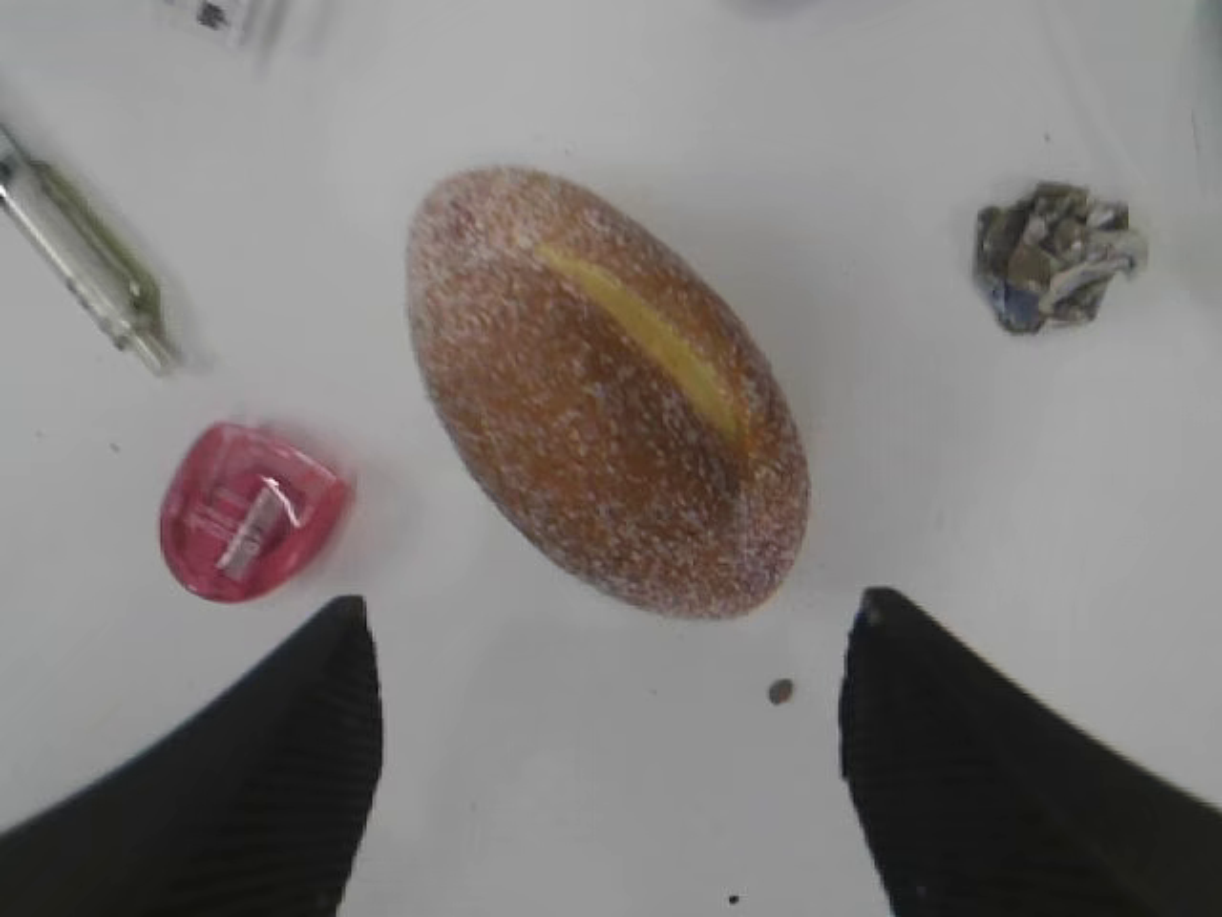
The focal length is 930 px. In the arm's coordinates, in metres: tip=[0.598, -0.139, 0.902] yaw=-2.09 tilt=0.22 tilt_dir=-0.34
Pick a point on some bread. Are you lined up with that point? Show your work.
Bread: pixel (602, 392)
Going straight down, the gripper lands at: (612, 498)
Gap right in the image ≈ -0.002 m
Gap up in the image ≈ 0.020 m
Image right, in the arm's axes = (cos(yaw), sin(yaw)) = (cos(-2.09), sin(-2.09)) = (-0.496, -0.868)
Image up, in the arm's axes = (-sin(yaw), cos(yaw)) = (0.868, -0.496)
Move = gap right × image right + gap up × image up = -0.002 × (-0.496, -0.868) + 0.020 × (0.868, -0.496) = (0.018, -0.008) m
New position = tip + move = (0.598, -0.139) + (0.018, -0.008) = (0.616, -0.147) m
Distance to move = √(0.018² + (-0.008)²) = 0.01970 m
Lined up (within 0.02 m)? 0.01970 < 0.02, so yes
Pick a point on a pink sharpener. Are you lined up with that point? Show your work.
Pink sharpener: pixel (249, 512)
Going straight down, the gripper lands at: (612, 498)
Gap right in the image ≈ -0.087 m
Gap up in the image ≈ -0.017 m
Image right, in the arm's axes = (cos(yaw), sin(yaw)) = (cos(-2.09), sin(-2.09)) = (-0.496, -0.868)
Image up, in the arm's axes = (-sin(yaw), cos(yaw)) = (0.868, -0.496)
Move = gap right × image right + gap up × image up = -0.087 × (-0.496, -0.868) + (-0.017) × (0.868, -0.496) = (0.028, 0.084) m
New position = tip + move = (0.598, -0.139) + (0.028, 0.084) = (0.626, -0.055) m
Distance to move = √(0.028² + 0.084²) = 0.089 m
Lined up (within 0.02 m)? 0.089 ≥ 0.02, so no
